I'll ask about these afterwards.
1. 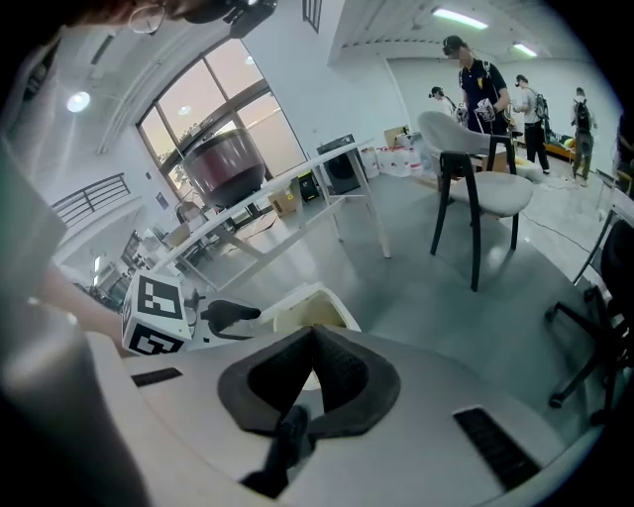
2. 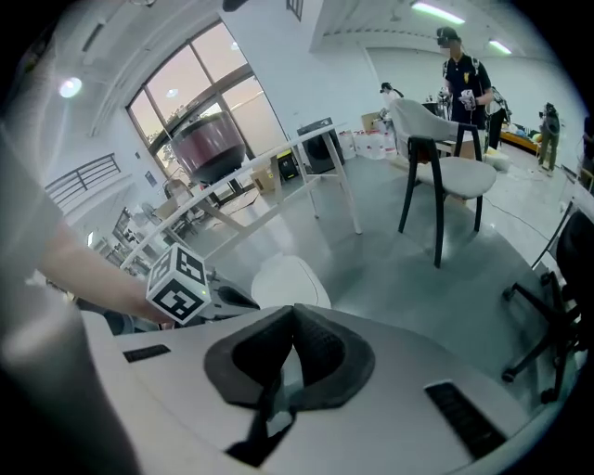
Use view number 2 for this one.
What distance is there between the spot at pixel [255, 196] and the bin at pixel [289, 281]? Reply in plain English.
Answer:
Straight-line distance, the spot at pixel [255, 196] to the bin at pixel [289, 281]: 3.45 m.
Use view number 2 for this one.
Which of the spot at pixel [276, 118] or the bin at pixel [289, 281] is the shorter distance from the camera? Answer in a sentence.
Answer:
Of the spot at pixel [276, 118] and the bin at pixel [289, 281], the shallower in depth is the bin at pixel [289, 281].
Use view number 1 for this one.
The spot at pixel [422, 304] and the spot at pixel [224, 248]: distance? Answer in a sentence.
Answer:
The actual distance between the spot at pixel [422, 304] and the spot at pixel [224, 248] is close to 4.45 m.
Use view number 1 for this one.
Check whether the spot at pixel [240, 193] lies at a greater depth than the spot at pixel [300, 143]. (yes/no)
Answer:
no
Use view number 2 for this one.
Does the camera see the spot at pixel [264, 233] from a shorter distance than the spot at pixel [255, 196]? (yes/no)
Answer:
yes
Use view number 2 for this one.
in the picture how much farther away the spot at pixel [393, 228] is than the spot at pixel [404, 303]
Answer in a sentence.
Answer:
Seen from the camera, the spot at pixel [393, 228] lies further off than the spot at pixel [404, 303] by about 0.38 m.
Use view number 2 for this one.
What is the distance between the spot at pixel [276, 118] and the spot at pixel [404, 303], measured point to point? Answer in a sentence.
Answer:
Going straight from the spot at pixel [276, 118] to the spot at pixel [404, 303] covers 4.48 m.
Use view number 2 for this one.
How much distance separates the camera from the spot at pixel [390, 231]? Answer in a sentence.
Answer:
Measured from the camera, the spot at pixel [390, 231] is 0.95 m away.
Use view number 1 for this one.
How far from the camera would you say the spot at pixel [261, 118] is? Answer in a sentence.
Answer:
The spot at pixel [261, 118] appears at a camera distance of 2.96 m.
